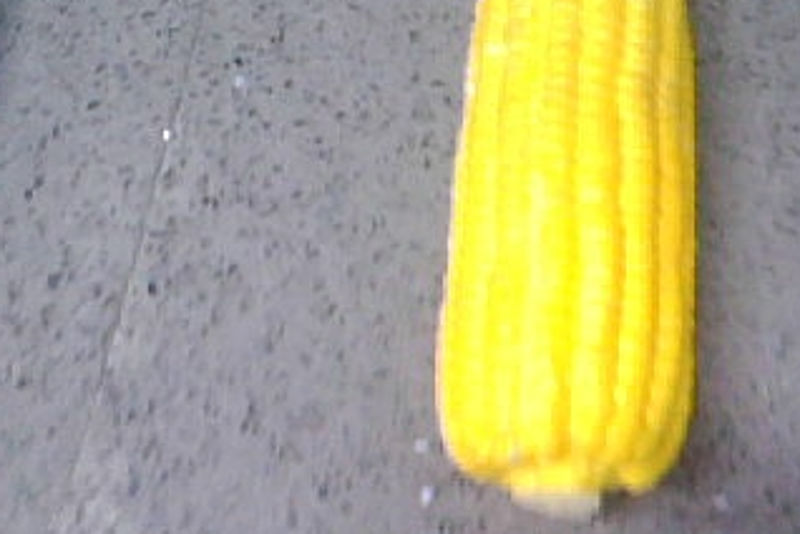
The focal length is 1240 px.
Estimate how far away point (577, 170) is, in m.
0.243
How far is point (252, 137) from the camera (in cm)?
29.4
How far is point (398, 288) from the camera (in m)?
0.283
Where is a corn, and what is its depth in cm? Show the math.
Position in the image: (572, 258)
Edges: (459, 148), (693, 148)
Size in the image = 693 - 459 = 234 px
Real size ≈ 4.8 cm
Depth = focal length × real size / size in the image = 1240 × 4.8 / 234 = 25.4 cm
